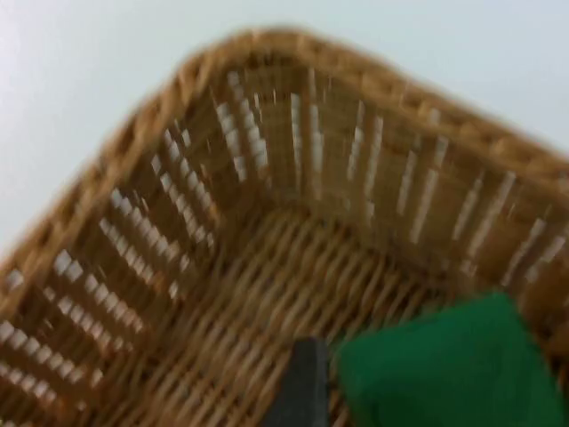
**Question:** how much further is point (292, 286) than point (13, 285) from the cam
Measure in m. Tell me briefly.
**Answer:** Close to 0.048 meters.

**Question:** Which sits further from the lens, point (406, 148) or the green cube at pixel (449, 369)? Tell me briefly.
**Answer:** Point (406, 148), I'd say.

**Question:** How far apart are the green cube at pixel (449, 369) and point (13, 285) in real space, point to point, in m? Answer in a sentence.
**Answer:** My estimate is 0.123 meters.

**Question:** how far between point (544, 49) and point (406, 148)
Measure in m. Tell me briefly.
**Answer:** 0.125 meters

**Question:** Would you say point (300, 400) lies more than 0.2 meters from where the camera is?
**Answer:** no

